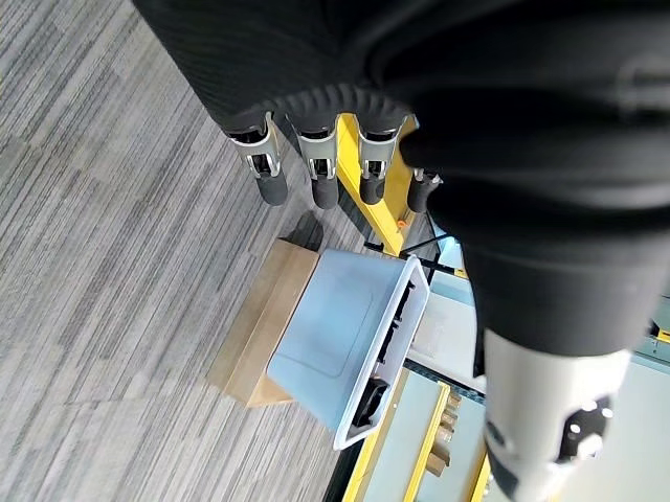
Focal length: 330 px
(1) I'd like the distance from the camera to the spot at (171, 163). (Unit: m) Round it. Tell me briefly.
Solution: About 0.62 m.
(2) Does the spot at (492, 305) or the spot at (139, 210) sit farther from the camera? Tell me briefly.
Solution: The spot at (139, 210) is further.
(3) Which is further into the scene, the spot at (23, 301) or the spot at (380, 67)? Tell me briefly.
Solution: The spot at (23, 301) is more distant.
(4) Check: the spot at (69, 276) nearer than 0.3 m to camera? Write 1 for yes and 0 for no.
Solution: 0
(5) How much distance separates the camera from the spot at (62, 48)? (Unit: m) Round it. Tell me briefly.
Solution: I'd say 0.45 m.
